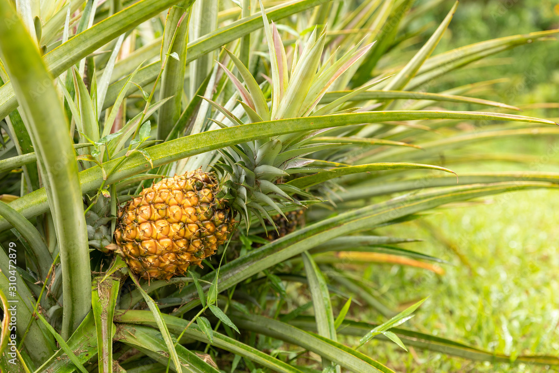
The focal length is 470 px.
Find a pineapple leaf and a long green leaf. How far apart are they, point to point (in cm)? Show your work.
Pineapple leaf: pixel (252, 88), depth ≈ 45.6 cm
Long green leaf: pixel (411, 96), depth ≈ 59.7 cm
Difference across the image ≈ 19.5 cm
Depth difference = 59.7 − 45.6 = 14.1 cm
Straight-line distance = √(difference across the image² + depth difference²) = √(19.5² + 14.1²) = 24.1 cm
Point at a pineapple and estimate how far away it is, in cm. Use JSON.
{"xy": [240, 170], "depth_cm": 49.1}
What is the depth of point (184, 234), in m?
0.458
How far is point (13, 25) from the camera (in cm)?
30.6
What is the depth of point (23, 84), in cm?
31.8
